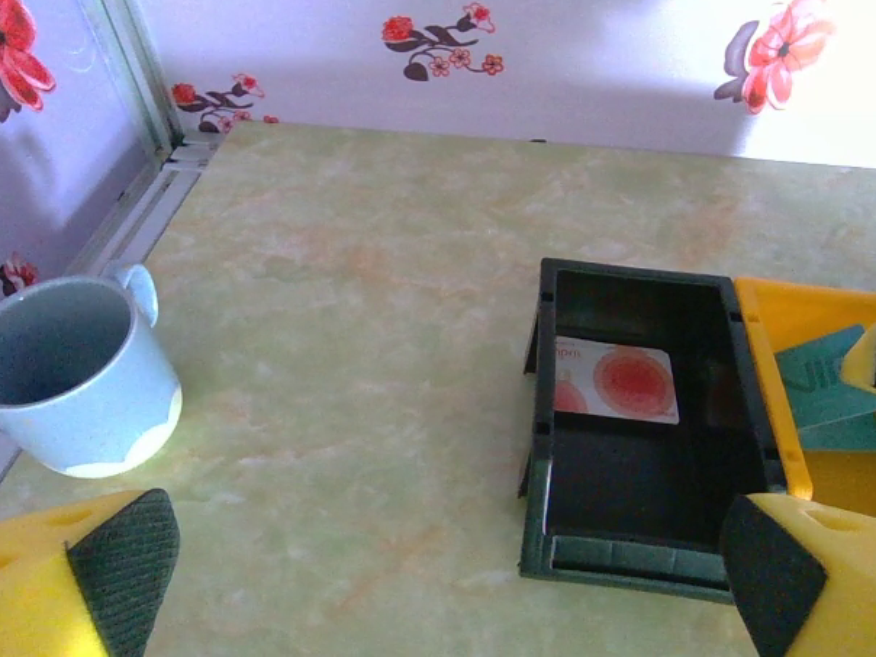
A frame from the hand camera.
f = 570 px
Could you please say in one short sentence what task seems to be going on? The gripper seems to be sorting cards into bins, though a single photo can't confirm this.
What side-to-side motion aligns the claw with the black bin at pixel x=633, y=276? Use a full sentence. The side-to-side move that centers the gripper on the black bin at pixel x=633, y=276 is 11 centimetres to the right.
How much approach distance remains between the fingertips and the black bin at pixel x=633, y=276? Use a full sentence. In the gripper's forward direction, the gap from the tips to the black bin at pixel x=633, y=276 measures 26 centimetres.
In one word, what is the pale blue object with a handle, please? Mug
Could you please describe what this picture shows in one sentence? A gripper with yellow and black fingers is over a green marbled tabletop that holds a pale blue mug and two open bins, one black and one yellow, each with card-like items inside, in front of flower-patterned walls.
